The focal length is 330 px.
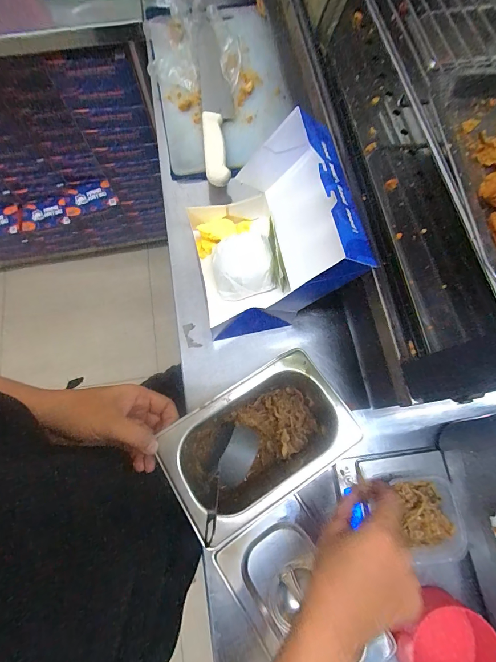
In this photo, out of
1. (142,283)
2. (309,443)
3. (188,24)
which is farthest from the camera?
(142,283)

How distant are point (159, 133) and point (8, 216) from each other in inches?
37.17

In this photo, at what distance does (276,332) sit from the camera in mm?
446

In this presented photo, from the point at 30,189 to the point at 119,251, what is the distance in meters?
0.36

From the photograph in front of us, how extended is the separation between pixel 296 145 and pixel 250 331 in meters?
0.23

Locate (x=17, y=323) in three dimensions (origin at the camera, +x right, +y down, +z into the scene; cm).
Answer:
(-102.8, -3.4, 145.9)

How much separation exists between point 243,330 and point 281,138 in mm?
230

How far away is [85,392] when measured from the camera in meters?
0.30

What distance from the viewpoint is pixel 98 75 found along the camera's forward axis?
725 millimetres

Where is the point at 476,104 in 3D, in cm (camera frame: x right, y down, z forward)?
(23.2, -23.0, 33.2)

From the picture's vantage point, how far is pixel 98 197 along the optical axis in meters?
1.12

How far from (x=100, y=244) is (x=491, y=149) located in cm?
130.5

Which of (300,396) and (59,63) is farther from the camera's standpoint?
(59,63)

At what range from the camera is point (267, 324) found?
43.3cm

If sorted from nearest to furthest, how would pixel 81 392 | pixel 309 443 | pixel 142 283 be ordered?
1. pixel 81 392
2. pixel 309 443
3. pixel 142 283

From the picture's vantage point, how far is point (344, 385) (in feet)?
1.39

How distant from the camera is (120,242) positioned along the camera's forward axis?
131.5cm

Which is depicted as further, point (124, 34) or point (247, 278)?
point (124, 34)

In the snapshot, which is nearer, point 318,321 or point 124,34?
point 318,321

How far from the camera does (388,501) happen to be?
27.9 centimetres

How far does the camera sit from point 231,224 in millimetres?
474

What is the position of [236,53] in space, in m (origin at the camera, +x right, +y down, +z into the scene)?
(-0.018, -0.451, 0.531)

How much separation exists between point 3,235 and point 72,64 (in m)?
0.68
